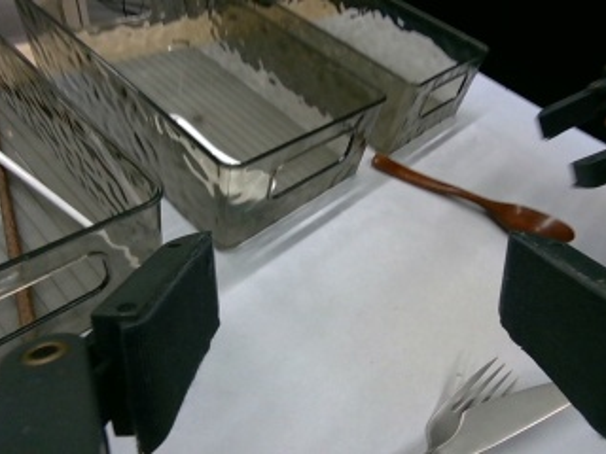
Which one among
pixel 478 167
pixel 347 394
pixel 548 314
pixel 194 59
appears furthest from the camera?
pixel 194 59

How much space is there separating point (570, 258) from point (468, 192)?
29.1 centimetres

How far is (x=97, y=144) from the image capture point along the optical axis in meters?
0.232

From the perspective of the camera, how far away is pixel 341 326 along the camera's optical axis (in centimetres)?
25.8

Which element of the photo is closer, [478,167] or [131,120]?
[131,120]

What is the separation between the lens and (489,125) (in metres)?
0.463

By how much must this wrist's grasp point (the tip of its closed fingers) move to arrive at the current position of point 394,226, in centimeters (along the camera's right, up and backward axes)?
(5.8, 0.8, -21.4)

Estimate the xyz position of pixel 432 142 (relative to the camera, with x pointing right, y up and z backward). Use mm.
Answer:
(134, 87, -416)

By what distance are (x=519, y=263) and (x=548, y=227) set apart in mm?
288

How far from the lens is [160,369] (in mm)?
73

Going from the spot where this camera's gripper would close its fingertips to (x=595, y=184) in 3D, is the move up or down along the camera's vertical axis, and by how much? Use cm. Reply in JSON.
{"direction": "up", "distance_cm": 3.6}

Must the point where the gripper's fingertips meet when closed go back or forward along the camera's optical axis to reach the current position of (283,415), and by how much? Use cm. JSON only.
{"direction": "forward", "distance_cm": 10.5}

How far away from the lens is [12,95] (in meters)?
0.312

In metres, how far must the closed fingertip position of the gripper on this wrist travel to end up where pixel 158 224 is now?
0.135

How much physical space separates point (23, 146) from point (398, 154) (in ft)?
1.006

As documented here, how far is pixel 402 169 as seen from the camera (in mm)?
366

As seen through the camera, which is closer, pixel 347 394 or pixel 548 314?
pixel 548 314

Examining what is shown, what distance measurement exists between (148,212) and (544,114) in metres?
0.303

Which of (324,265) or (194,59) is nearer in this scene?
(324,265)

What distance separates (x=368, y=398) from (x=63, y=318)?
0.164 metres

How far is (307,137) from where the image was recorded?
0.832 feet

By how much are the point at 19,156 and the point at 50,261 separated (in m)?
0.174

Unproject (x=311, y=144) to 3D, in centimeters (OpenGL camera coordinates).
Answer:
(0.6, 5.3, -26.4)

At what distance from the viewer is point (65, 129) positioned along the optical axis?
0.853ft

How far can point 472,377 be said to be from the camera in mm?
240

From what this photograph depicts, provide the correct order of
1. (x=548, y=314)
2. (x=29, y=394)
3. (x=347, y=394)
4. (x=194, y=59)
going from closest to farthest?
(x=29, y=394), (x=548, y=314), (x=347, y=394), (x=194, y=59)

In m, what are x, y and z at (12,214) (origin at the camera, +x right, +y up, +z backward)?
(-0.181, 0.008, -0.266)
